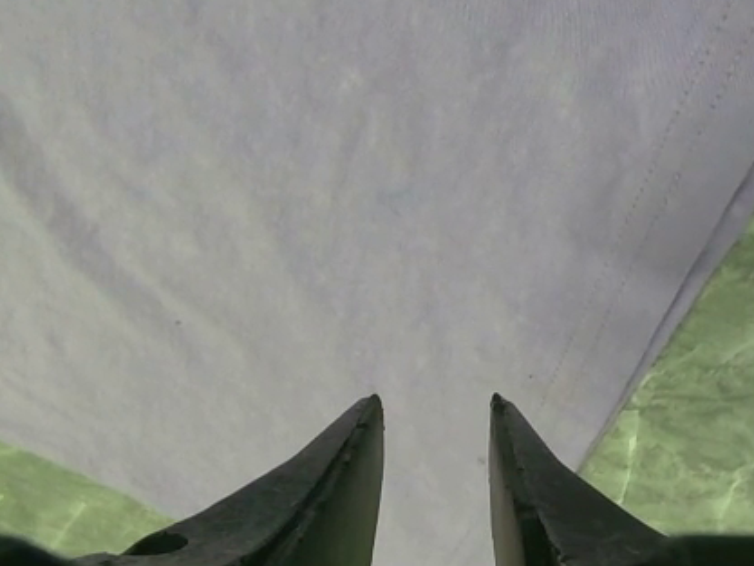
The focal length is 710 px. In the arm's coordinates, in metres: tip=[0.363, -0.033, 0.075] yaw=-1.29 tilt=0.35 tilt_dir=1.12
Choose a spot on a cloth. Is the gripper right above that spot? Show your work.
Cloth: pixel (230, 167)
Spot straight below the gripper: (502, 263)
Gap right in the image ≈ -0.080 m
Gap up in the image ≈ 0.020 m
Image right, in the arm's axes = (cos(yaw), sin(yaw)) = (cos(-1.29), sin(-1.29)) = (0.277, -0.961)
Image up, in the arm's axes = (-sin(yaw), cos(yaw)) = (0.961, 0.277)
Move = gap right * image right + gap up * image up = -0.080 * (0.277, -0.961) + 0.020 * (0.961, 0.277) = (-0.003, 0.082) m
New position = tip + move = (0.363, -0.033) + (-0.003, 0.082) = (0.360, 0.049) m
Distance to move = sqrt((-0.003)^2 + 0.082^2) = 0.082 m
Lined up (within 0.02 m)? 0.082 >= 0.02, so no
